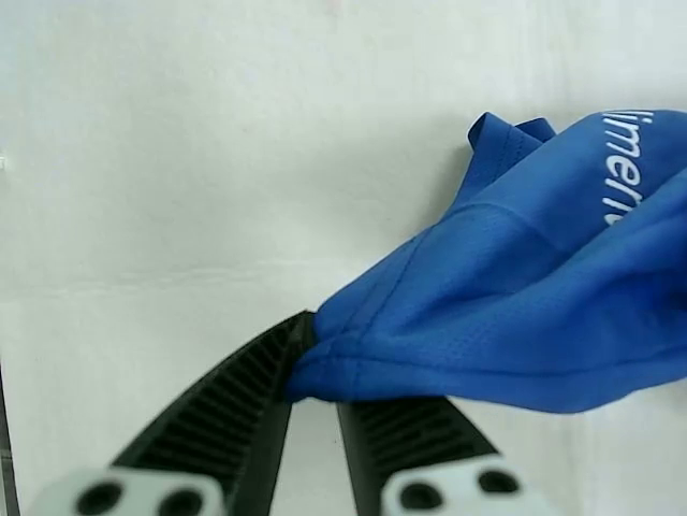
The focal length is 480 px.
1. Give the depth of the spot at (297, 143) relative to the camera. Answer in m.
0.289m
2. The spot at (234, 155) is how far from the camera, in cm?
30.3cm
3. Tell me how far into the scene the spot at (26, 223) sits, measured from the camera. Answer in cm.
36.7cm
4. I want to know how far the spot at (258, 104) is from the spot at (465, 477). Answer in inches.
10.4in
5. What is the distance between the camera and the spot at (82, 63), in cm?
34.1cm
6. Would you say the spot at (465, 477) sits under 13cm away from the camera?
yes
